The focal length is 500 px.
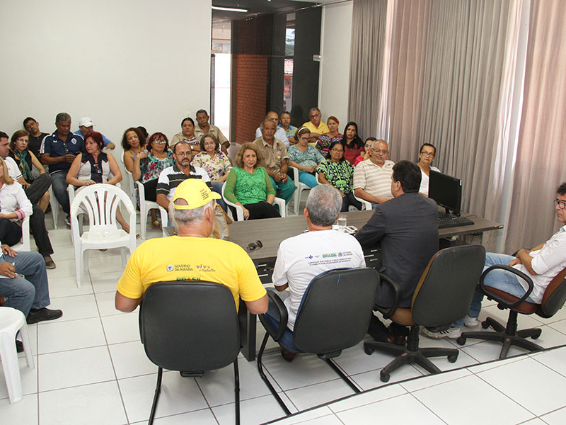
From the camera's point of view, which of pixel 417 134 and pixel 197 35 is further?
pixel 197 35

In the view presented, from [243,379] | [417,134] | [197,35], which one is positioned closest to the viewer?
[243,379]

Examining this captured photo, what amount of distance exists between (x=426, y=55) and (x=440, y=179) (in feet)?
8.33

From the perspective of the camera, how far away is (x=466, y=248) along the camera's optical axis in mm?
2866

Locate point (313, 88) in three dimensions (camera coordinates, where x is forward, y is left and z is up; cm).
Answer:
(874, -54, 216)

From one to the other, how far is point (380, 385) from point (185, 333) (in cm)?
132

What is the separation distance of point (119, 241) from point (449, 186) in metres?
2.84

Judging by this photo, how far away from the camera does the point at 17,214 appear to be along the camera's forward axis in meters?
4.15

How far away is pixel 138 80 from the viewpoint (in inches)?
287

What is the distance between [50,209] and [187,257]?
4933 mm

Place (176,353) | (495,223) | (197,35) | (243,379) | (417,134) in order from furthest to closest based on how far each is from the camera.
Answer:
(197,35) → (417,134) → (495,223) → (243,379) → (176,353)

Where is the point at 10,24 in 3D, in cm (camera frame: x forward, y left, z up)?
(646, 353, 243)

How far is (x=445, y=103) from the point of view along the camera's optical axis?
5891mm

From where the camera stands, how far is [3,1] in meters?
6.38

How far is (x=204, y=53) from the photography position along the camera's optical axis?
762 centimetres

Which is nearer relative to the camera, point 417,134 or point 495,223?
point 495,223

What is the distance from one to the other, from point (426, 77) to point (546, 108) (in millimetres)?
1759

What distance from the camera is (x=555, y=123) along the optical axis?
462cm

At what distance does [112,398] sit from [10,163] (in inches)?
126

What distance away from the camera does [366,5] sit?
737 cm

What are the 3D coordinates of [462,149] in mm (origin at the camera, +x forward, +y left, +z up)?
(5673, -2027, 708)

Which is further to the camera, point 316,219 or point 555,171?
point 555,171

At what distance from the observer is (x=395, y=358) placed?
331 cm
